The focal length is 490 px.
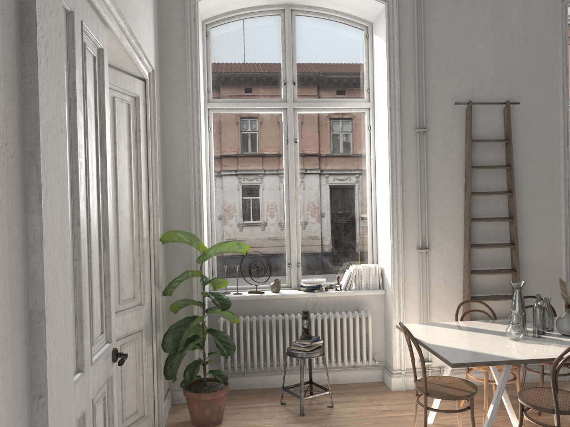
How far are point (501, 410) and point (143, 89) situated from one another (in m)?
4.01

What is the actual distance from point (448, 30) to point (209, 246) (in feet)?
10.5

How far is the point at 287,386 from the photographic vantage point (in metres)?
4.96

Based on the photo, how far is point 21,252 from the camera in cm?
156

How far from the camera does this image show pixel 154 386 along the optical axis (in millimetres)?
3873

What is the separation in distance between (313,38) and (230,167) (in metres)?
1.62

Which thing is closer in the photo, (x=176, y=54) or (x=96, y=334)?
(x=96, y=334)

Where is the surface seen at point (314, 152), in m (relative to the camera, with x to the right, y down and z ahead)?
(0.31, -0.69, 5.22)

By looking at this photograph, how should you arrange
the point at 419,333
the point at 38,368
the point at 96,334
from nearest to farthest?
the point at 38,368
the point at 96,334
the point at 419,333

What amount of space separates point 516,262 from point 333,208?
1869 millimetres

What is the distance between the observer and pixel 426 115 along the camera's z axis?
4806 millimetres

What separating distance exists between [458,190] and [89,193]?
142 inches

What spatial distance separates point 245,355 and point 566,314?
287cm

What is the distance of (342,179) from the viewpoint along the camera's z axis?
5251mm

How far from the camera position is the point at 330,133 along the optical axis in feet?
17.2

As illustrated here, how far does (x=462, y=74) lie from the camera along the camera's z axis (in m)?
4.84

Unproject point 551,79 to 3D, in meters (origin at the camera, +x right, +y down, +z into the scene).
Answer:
(2.66, -1.38, 4.92)

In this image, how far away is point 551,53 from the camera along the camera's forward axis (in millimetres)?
4922

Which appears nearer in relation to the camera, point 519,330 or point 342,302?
point 519,330

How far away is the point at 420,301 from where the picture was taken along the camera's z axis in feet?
15.8

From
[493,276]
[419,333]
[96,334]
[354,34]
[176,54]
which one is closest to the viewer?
[96,334]

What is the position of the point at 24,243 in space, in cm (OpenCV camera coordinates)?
(-84, 8, 159)

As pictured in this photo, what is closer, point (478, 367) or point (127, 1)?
point (127, 1)
